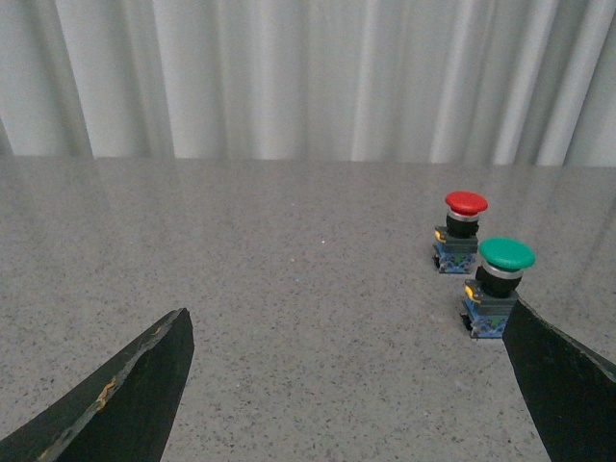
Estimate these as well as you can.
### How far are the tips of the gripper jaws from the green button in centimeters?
22.2 cm

